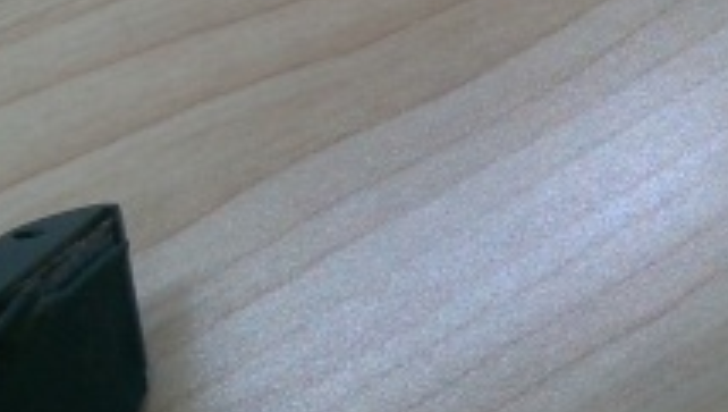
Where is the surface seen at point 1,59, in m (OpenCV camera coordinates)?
(-0.057, -0.023, 0.126)

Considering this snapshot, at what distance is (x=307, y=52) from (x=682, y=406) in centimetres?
7.8

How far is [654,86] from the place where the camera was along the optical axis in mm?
115

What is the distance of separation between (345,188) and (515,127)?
0.092 ft

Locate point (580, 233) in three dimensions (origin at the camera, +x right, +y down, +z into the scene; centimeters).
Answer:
(3.2, 0.4, 10.6)

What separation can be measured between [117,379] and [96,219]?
18mm

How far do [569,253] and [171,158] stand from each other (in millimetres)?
61

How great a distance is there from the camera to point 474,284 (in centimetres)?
10.4

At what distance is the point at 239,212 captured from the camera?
11.2 centimetres

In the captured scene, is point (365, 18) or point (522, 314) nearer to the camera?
point (522, 314)

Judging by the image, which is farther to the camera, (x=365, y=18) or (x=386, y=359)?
(x=365, y=18)

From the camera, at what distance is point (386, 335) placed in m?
0.10

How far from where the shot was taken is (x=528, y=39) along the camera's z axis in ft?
0.40

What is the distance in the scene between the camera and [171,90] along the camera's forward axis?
0.12 meters

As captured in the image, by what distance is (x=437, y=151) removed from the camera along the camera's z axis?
0.372 feet

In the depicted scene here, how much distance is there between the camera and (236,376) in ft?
0.33

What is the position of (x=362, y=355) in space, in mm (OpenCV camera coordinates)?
(0, 21, 101)

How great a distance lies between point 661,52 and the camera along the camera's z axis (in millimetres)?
117

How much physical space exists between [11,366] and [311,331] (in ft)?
0.14

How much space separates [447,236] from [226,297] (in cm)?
3.3
